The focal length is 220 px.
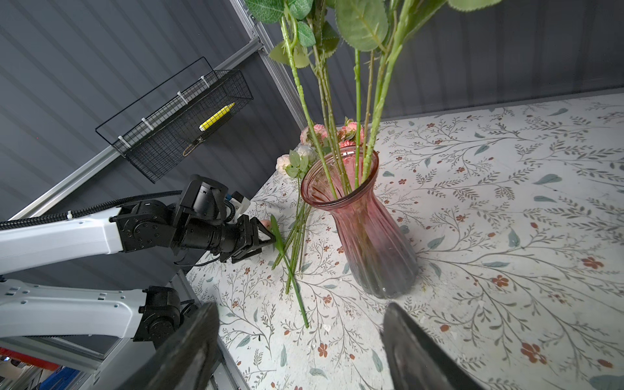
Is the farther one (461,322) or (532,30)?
(532,30)

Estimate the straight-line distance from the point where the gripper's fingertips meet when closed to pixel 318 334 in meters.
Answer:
0.32

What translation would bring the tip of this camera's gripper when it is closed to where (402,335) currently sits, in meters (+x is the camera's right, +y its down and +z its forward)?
(0.038, -0.001, -0.015)

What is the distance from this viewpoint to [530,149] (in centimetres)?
38.6

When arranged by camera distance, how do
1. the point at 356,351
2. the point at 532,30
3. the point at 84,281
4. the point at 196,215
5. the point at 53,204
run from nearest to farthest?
1. the point at 356,351
2. the point at 196,215
3. the point at 532,30
4. the point at 53,204
5. the point at 84,281

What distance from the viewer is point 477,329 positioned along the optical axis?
10.54 inches

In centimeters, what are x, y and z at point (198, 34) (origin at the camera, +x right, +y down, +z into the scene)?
(-32.6, -46.3, 69.6)

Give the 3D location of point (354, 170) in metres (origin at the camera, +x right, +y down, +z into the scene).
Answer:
(0.071, -0.024, 0.290)

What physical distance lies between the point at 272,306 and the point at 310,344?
4.52 inches

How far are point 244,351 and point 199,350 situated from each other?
419 mm

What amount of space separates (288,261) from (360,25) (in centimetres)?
43.8

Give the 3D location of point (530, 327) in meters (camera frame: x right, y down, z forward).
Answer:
(0.260, 0.145, 0.248)

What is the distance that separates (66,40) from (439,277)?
0.91 m

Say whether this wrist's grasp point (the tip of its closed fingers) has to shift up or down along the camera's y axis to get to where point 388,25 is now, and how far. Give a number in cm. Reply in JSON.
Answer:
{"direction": "up", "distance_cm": 17.2}

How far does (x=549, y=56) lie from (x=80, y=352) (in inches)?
50.08

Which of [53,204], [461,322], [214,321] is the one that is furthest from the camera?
[53,204]

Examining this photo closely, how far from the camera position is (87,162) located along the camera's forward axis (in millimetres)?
561

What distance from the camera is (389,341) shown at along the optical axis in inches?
3.58

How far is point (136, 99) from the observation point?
614mm

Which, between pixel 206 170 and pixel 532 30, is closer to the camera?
pixel 532 30

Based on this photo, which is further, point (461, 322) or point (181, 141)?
point (181, 141)

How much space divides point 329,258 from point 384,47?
362mm

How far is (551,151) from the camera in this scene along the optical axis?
0.36m

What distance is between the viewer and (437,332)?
0.937 feet

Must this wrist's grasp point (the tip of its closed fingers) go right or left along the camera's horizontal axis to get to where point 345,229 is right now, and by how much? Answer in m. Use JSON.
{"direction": "right", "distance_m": 0.058}

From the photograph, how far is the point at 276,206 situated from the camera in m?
0.69

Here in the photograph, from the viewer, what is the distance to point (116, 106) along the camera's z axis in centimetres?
59.2
